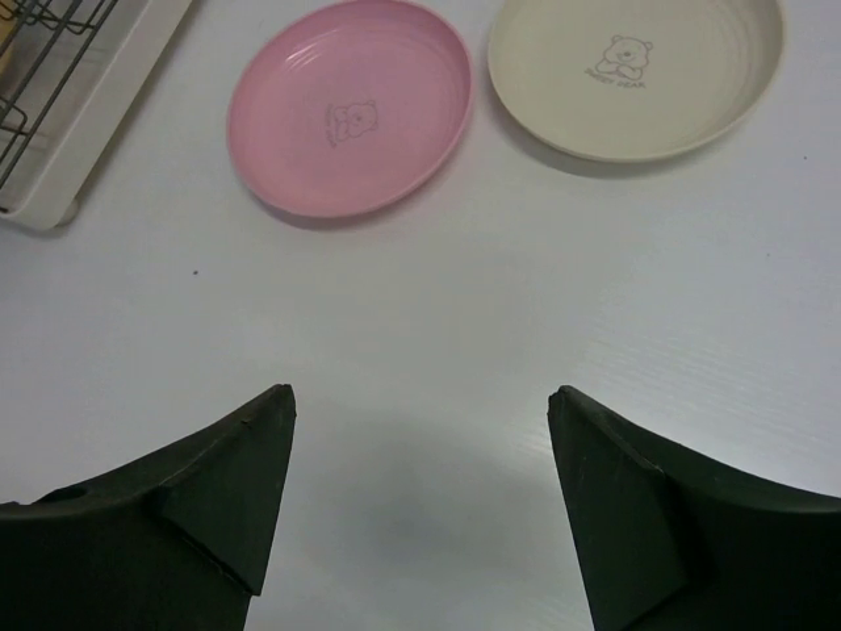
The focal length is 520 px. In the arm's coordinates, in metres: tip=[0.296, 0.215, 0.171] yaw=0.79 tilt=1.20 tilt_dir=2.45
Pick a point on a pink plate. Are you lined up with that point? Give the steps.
Pink plate: at (351, 104)
Going straight down, the gripper lands at: (489, 451)
Error right in the image ≈ -0.098 m
Error up in the image ≈ 0.274 m
Image right, in the arm's axes = (cos(yaw), sin(yaw)) = (cos(0.79), sin(0.79)) = (0.704, 0.710)
Image up, in the arm's axes = (-sin(yaw), cos(yaw)) = (-0.710, 0.704)
Move = error right * image right + error up * image up = -0.098 * (0.704, 0.710) + 0.274 * (-0.710, 0.704) = (-0.264, 0.123) m
Target = tip + move = (0.296, 0.215) + (-0.264, 0.123) = (0.032, 0.338) m
Length of the move = sqrt((-0.264)^2 + 0.123^2) = 0.291 m
Lined up (within 0.02 m)? 0.291 >= 0.02, so no
